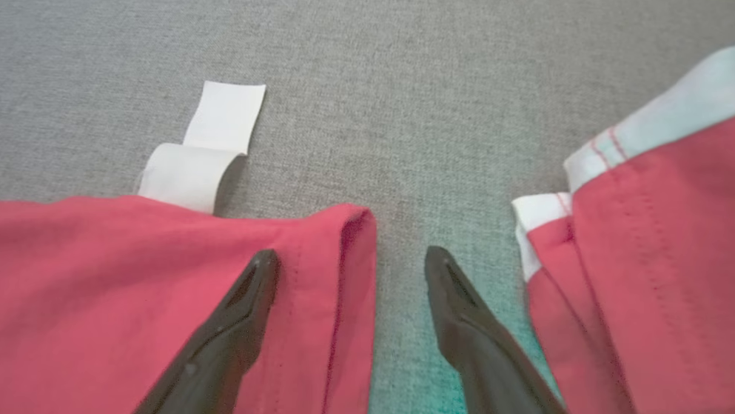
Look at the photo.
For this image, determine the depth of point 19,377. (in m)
0.092 m

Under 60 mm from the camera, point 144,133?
No

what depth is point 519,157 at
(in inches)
5.2 in

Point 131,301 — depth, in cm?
10.4 cm

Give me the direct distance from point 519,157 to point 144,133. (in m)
0.141 m

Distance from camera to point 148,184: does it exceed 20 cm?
No

